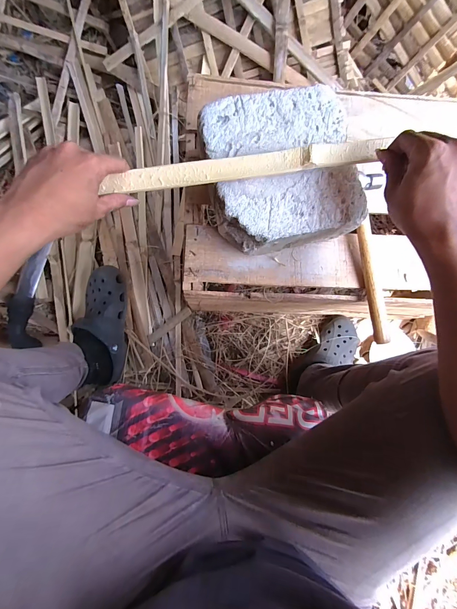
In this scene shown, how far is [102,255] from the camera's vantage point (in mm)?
754

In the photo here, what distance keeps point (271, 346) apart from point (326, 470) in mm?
408

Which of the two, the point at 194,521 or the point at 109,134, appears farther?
the point at 109,134

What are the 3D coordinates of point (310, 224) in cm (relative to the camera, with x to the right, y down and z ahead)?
(10.5, -10.2, 36.5)

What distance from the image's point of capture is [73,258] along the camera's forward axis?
0.722m

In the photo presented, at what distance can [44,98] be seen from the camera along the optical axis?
0.718 m

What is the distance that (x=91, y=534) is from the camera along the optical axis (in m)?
0.291

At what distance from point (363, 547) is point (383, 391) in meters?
0.177

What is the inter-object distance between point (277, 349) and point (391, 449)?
43.5 cm

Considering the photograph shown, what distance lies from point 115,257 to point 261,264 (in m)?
0.452

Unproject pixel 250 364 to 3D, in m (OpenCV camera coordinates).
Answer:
(0.056, 0.154, 0.736)

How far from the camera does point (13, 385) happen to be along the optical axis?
294 mm

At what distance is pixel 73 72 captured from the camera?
736 mm

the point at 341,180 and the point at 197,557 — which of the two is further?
the point at 341,180

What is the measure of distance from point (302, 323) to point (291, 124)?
514 mm

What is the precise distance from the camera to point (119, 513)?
0.317m

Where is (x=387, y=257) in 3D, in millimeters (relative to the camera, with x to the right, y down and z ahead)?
(257, -76, 460)

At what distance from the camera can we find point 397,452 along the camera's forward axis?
0.325m

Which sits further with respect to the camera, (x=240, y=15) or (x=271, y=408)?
(x=240, y=15)

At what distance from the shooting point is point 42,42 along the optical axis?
2.566ft

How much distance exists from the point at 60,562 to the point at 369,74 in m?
1.227

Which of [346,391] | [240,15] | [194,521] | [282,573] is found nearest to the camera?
[282,573]

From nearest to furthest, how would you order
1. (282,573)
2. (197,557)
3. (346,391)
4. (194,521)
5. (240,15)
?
(282,573)
(197,557)
(194,521)
(346,391)
(240,15)
